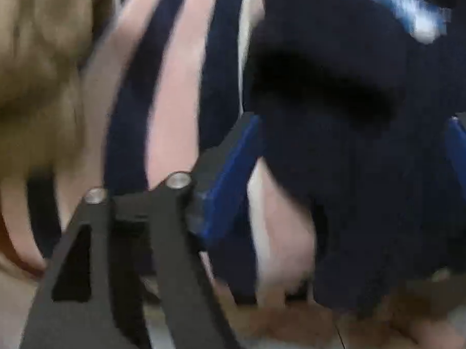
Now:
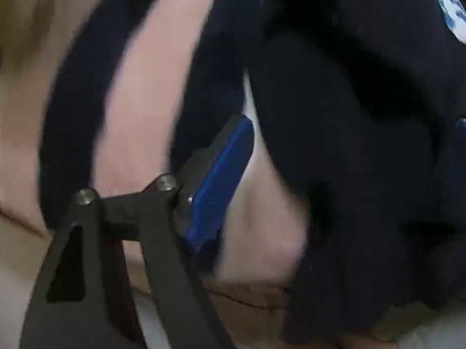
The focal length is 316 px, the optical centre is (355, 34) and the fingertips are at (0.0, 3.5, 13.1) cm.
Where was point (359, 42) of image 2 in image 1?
[330, 71]
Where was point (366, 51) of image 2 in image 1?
[337, 77]
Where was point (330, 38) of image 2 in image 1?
[305, 75]
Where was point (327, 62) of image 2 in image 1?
[306, 96]
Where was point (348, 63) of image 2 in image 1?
[325, 89]
